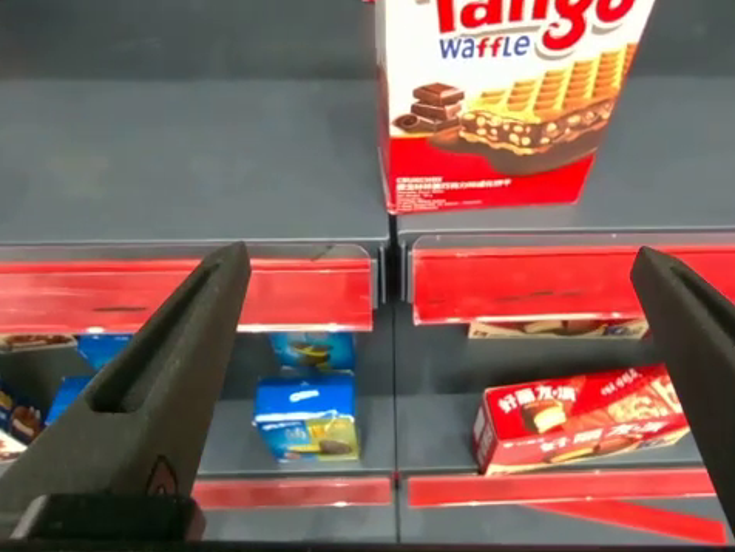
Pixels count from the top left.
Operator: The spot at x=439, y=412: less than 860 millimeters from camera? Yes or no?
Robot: yes
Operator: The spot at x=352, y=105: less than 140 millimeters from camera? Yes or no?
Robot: no
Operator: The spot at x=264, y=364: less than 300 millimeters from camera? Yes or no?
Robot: no
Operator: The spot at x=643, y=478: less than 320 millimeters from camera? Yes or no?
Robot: no
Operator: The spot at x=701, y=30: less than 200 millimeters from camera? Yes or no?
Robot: no
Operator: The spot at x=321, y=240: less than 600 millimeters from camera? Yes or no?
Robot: yes
